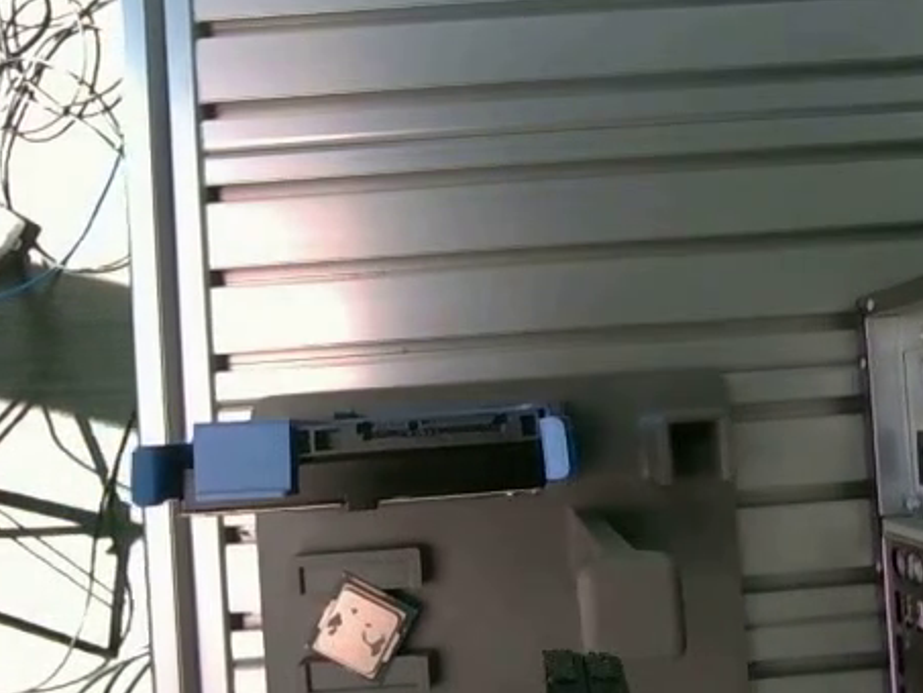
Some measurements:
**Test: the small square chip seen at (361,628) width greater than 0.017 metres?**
Yes

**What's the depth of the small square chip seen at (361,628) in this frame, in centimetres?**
35.0 centimetres

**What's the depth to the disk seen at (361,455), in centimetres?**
21.9 centimetres

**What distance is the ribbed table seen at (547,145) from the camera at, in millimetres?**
380 millimetres

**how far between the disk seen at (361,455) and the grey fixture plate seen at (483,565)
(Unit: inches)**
6.3 inches

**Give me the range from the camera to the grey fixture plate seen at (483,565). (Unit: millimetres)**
364 millimetres

